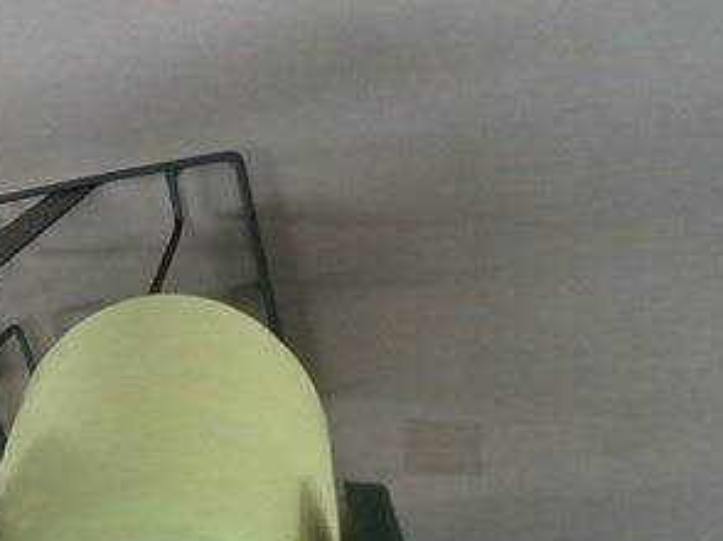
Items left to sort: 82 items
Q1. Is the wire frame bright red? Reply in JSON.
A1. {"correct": false, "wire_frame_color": "dark grey or black"}

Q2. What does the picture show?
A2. A rounded yellow-green object sits in front of a dark wire frame on a plain grey surface.

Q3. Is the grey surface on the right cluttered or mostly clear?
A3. The grey surface on the right is mostly clear.

Q4. Along the viewing direction, how far away is the surface at x=699, y=320? Use cm. Answer in a sentence.
A4. The scene depth at the surface at x=699, y=320 is 37.2 centimetres.

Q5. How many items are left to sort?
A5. 82 items

